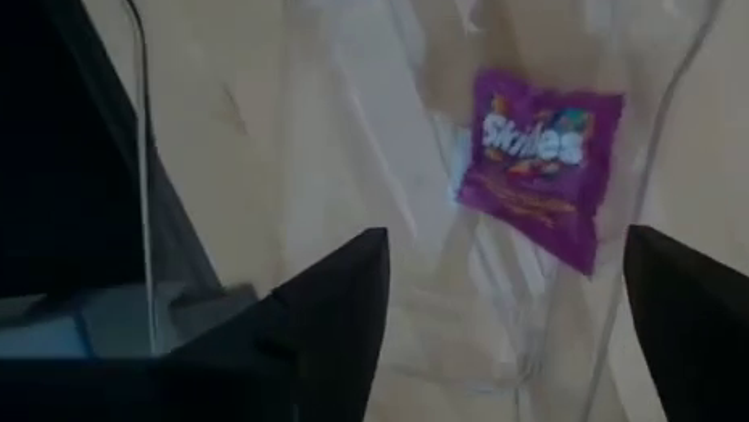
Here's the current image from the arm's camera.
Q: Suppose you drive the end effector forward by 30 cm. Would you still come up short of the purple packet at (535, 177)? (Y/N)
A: N
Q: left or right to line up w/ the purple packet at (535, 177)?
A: Right
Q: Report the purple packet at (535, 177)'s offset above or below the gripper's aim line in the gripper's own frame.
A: 3.6 cm down
